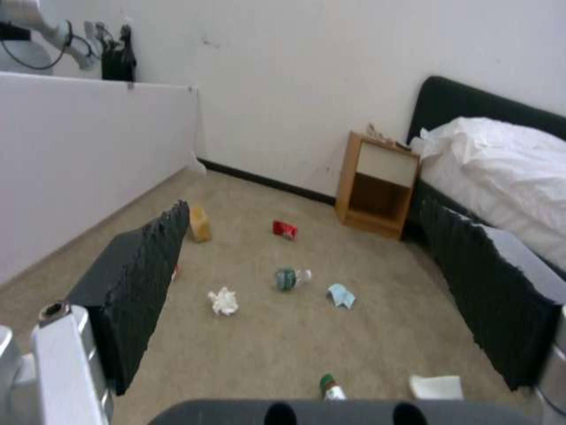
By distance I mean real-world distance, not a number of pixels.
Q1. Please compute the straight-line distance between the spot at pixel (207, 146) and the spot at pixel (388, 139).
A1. 1.243 meters

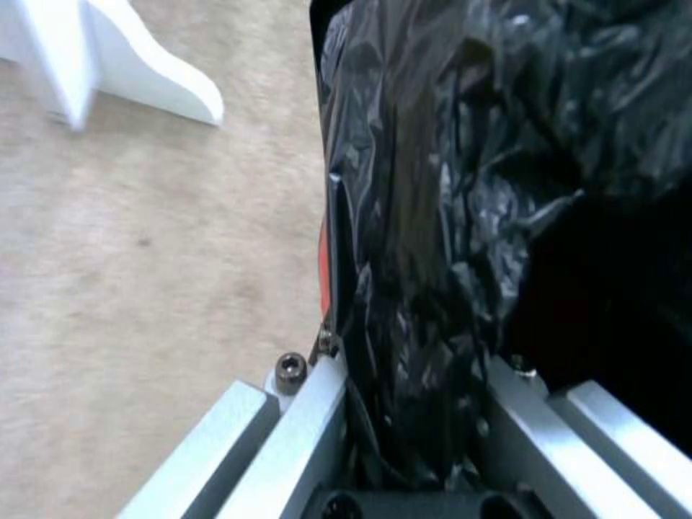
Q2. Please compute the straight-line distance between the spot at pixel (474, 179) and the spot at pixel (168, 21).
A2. 0.546 meters

